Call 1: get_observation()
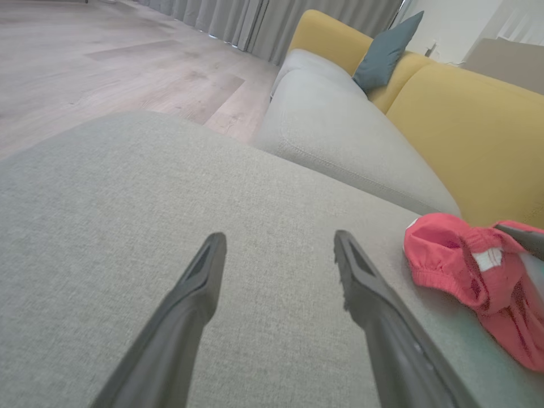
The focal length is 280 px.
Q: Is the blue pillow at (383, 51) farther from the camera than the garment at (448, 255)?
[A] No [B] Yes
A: [B]
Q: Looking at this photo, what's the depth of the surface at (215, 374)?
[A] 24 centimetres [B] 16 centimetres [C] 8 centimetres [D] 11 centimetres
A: [B]
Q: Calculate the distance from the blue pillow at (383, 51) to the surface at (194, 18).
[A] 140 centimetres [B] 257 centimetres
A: [B]
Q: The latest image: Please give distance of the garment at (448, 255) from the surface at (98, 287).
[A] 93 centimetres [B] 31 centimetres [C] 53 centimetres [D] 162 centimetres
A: [B]
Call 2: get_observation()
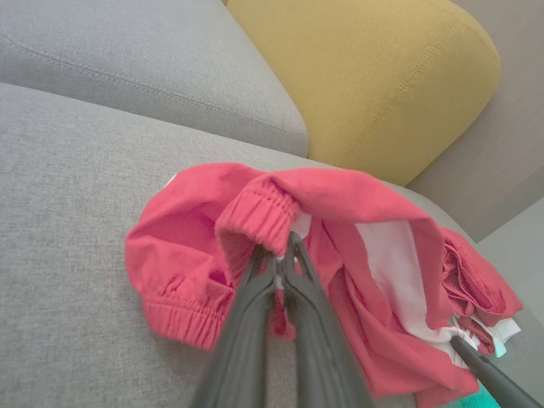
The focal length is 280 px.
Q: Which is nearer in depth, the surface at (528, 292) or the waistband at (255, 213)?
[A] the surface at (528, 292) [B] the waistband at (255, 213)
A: [B]
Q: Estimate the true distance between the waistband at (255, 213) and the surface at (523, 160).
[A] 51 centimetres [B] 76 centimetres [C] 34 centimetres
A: [B]
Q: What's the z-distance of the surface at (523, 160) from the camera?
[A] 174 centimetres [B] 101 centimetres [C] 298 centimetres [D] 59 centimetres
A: [D]
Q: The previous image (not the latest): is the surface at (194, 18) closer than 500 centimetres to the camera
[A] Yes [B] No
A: [A]
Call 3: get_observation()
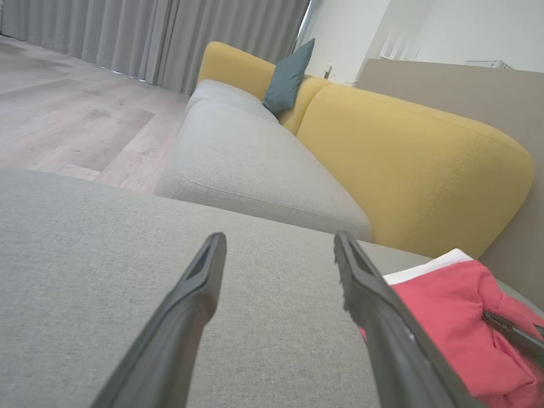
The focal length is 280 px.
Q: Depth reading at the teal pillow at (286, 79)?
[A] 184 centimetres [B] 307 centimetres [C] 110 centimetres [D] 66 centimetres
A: [A]
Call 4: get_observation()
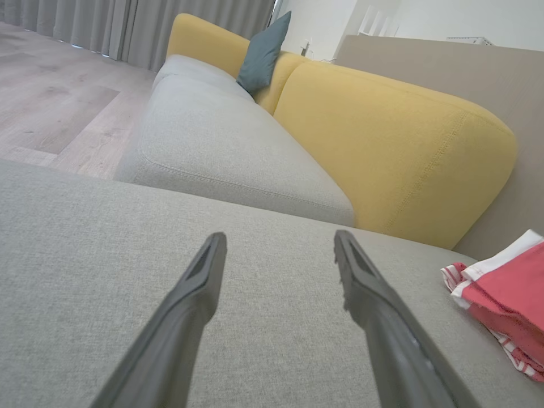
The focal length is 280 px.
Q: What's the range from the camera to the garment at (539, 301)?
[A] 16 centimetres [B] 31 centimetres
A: [B]
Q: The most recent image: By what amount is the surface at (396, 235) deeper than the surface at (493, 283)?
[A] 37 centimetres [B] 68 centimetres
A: [A]
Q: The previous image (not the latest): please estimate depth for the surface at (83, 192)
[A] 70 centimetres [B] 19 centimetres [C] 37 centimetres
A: [C]
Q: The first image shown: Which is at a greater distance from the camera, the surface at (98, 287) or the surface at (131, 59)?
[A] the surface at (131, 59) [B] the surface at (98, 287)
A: [A]
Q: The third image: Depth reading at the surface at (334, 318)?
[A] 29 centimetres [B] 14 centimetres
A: [A]
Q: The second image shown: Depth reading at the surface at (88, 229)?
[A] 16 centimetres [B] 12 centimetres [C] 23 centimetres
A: [A]
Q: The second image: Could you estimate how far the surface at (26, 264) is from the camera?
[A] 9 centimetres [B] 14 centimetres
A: [B]
